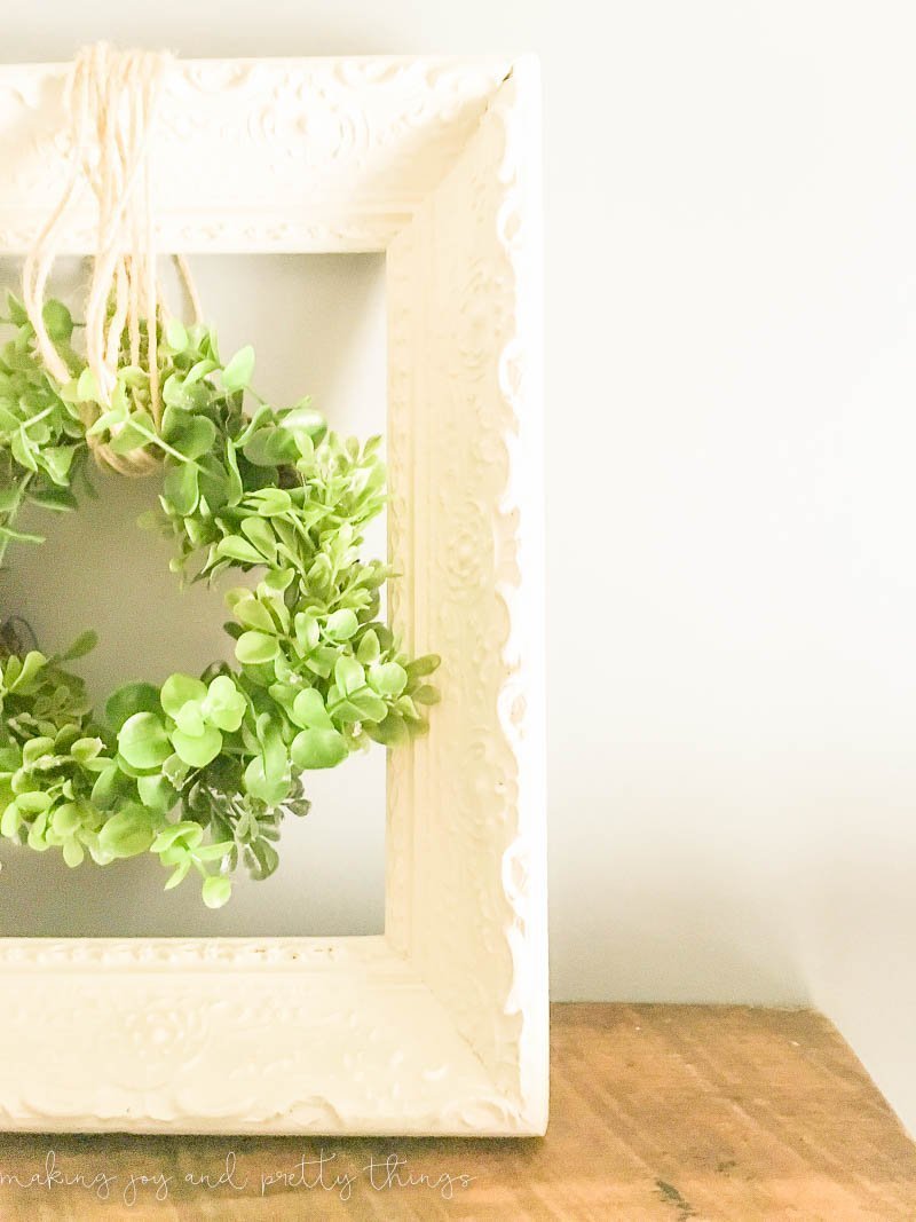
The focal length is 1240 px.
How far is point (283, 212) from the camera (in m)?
0.476
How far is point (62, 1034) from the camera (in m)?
0.444
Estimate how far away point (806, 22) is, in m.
0.503
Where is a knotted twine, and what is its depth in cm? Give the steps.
Position in the image: (121, 230)
Endpoints: (110, 47), (110, 464)
Span in pixels = 464 - 47 = 417 px
Real span ≈ 15.0 cm
Depth = focal length · real span / span in pixels = 1240 · 15.0 / 417 = 44.6 cm
